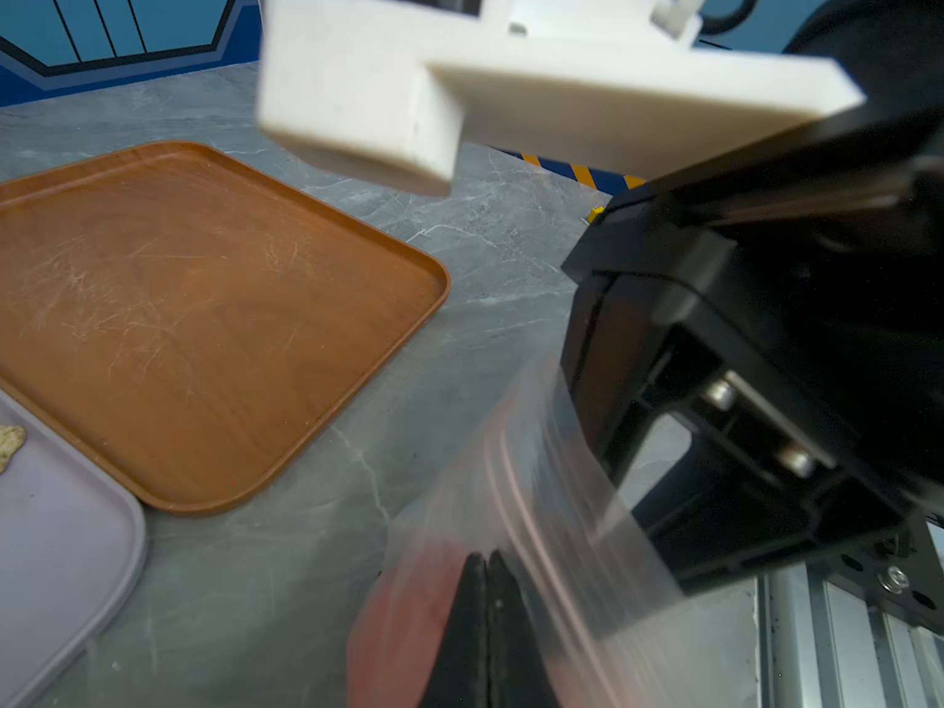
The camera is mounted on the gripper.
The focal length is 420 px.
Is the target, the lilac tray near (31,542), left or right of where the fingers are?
left
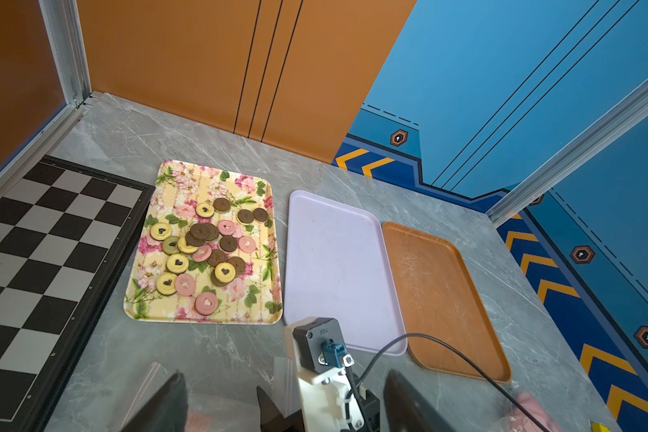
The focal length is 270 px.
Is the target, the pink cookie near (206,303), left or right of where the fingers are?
left
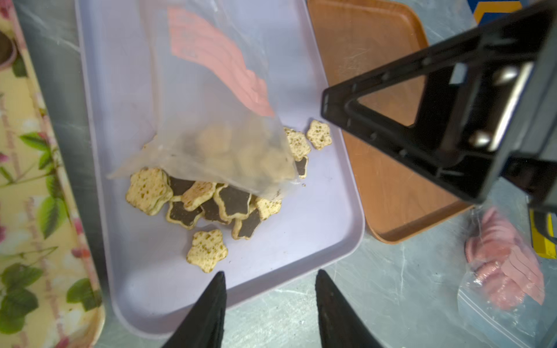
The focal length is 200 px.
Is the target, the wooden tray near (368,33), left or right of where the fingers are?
right
